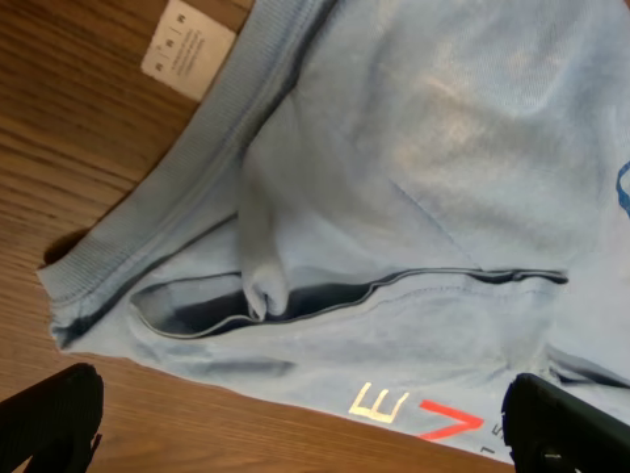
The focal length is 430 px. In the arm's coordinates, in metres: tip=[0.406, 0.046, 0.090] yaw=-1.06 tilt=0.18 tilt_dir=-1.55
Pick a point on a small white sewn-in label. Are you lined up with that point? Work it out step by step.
Small white sewn-in label: at (192, 41)
Going straight down, the gripper lands at: (268, 203)
Offset right in the picture ≈ -0.024 m
Offset up in the picture ≈ 0.060 m
Picture right, in the arm's axes = (cos(yaw), sin(yaw)) = (cos(-1.06), sin(-1.06)) = (0.489, -0.872)
Picture up, in the arm's axes = (-sin(yaw), cos(yaw)) = (0.872, 0.489)
Move = offset right × picture right + offset up × picture up = -0.024 × (0.489, -0.872) + 0.060 × (0.872, 0.489) = (0.041, 0.050) m
Target = tip + move = (0.406, 0.046) + (0.041, 0.050) = (0.447, 0.096) m
Length of the move = √(0.041² + 0.050²) = 0.065 m
Lined up (within 0.02 m)? 0.065 ≥ 0.02, so no
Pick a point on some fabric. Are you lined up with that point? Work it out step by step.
Fabric: at (419, 224)
Going straight down, the gripper lands at: (268, 203)
Offset right in the picture ≈ 0.065 m
Offset up in the picture ≈ -0.012 m
Picture right, in the arm's axes = (cos(yaw), sin(yaw)) = (cos(-1.06), sin(-1.06)) = (0.489, -0.872)
Picture up, in the arm's axes = (-sin(yaw), cos(yaw)) = (0.872, 0.489)
Move = offset right × picture right + offset up × picture up = 0.065 × (0.489, -0.872) + (-0.012) × (0.872, 0.489) = (0.021, -0.063) m
Target = tip + move = (0.406, 0.046) + (0.021, -0.063) = (0.427, -0.017) m
Length of the move = √(0.021² + (-0.063)²) = 0.066 m
Lined up (within 0.02 m)? 0.066 ≥ 0.02, so no
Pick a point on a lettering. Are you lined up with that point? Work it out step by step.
Lettering: at (370, 413)
Going straight down, the gripper lands at: (268, 203)
Offset right in the picture ≈ 0.059 m
Offset up in the picture ≈ -0.151 m
Picture right, in the arm's axes = (cos(yaw), sin(yaw)) = (cos(-1.06), sin(-1.06)) = (0.489, -0.872)
Picture up, in the arm's axes = (-sin(yaw), cos(yaw)) = (0.872, 0.489)
Move = offset right × picture right + offset up × picture up = 0.059 × (0.489, -0.872) + (-0.151) × (0.872, 0.489) = (-0.103, -0.125) m
Target = tip + move = (0.406, 0.046) + (-0.103, -0.125) = (0.303, -0.079) m
Length of the move = √((-0.103)² + (-0.125)²) = 0.162 m
Lined up (within 0.02 m)? 0.162 ≥ 0.02, so no
